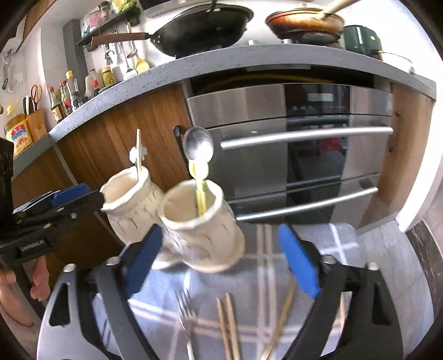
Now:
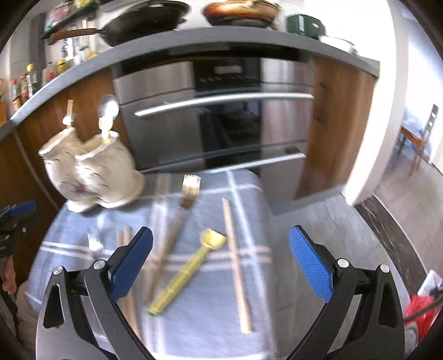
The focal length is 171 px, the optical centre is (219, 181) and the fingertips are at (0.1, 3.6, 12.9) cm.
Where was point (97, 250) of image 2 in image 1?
[189, 319]
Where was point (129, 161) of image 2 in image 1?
[233, 221]
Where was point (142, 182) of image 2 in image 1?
[243, 243]
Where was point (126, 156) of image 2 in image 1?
[231, 217]
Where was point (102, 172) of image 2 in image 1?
[204, 243]
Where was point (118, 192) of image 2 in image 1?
[219, 258]
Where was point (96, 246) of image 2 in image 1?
[187, 314]
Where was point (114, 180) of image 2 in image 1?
[217, 248]
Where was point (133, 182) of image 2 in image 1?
[234, 244]
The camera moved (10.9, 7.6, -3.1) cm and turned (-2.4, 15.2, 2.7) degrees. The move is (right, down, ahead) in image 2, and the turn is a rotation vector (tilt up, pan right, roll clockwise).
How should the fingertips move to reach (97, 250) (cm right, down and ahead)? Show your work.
In image 1: (189, 319)
Lens distortion: too large to triangulate
Depth ≈ 19.6 cm
Right of the camera ≈ -18.6 cm
Down from the camera ≈ 10.6 cm
From the fingertips = (right, down, depth) − fingertips = (-18.6, 10.6, 19.6) − (0.1, 3.6, 12.9) = (-18.7, 7.0, 6.7) cm
Would closing now pinch that exact spot? no
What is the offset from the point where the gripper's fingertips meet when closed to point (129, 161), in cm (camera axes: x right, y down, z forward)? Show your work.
In image 1: (233, 221)
Lens distortion: too large to triangulate
Depth ≈ 24.8 cm
Right of the camera ≈ -14.4 cm
Down from the camera ≈ -3.2 cm
From the fingertips = (right, down, depth) − fingertips = (-14.4, -3.2, 24.8) − (0.1, 3.6, 12.9) = (-14.5, -6.8, 11.9) cm
Would closing now pinch that exact spot? no
